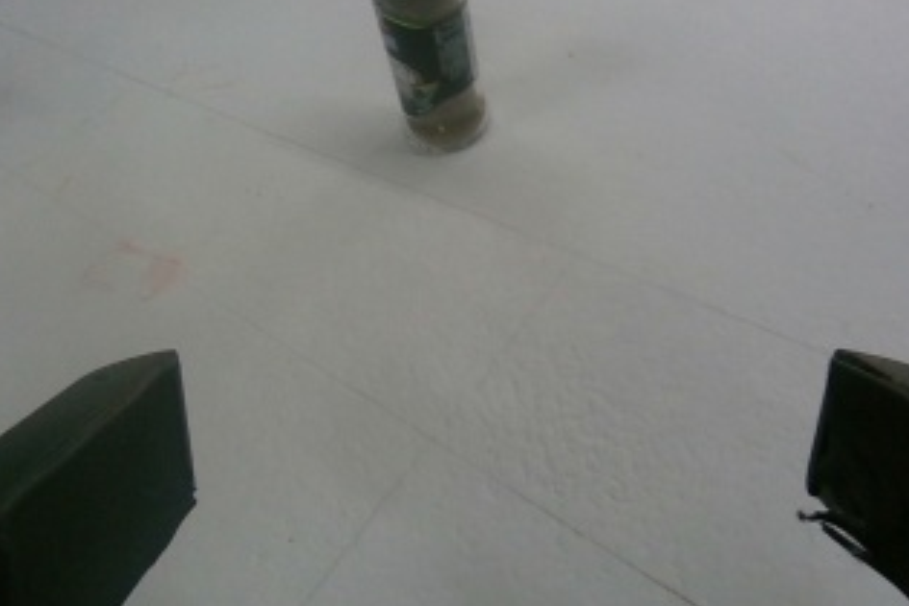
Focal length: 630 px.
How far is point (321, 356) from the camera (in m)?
0.236
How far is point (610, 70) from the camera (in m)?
0.301
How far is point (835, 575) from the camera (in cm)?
16.2
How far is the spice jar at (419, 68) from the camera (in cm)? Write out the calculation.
True size ≈ 3.5 cm
Edge pixels: (391, 74), (473, 59)
Apparent size = sqrt((473 - 391)^2 + (74 - 59)^2) = 83 px
Depth = focal length * true size / apparent size = 630 * 3.5 / 83 = 26.6 cm
